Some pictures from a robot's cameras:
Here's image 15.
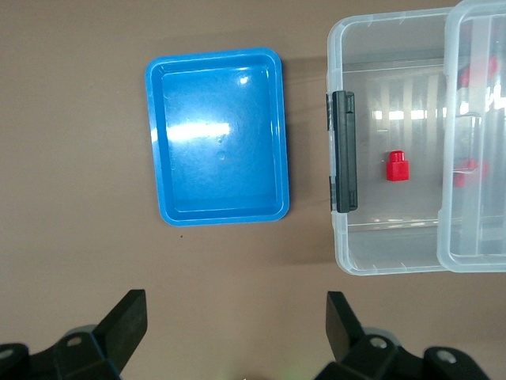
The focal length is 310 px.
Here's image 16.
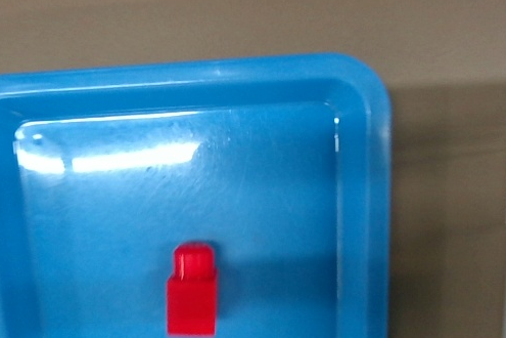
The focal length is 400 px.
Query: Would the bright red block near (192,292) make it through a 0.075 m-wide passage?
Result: yes
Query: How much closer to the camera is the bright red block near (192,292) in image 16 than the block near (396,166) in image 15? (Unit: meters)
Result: 0.338 m
